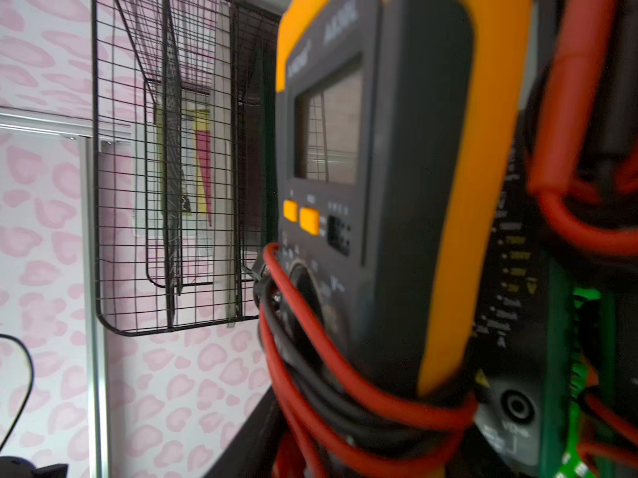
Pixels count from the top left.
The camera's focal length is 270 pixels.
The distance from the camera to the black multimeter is 5.0 cm.
